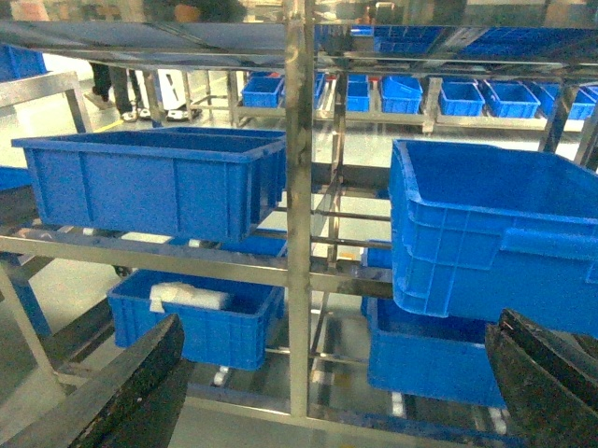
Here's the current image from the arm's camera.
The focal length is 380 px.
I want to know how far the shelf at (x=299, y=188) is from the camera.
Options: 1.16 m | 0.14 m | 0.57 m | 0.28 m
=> 0.57 m
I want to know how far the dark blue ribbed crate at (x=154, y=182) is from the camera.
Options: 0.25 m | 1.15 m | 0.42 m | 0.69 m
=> 0.69 m
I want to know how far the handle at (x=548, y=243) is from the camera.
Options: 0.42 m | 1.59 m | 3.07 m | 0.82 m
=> 0.42 m
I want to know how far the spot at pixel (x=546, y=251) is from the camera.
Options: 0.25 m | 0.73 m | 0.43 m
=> 0.43 m
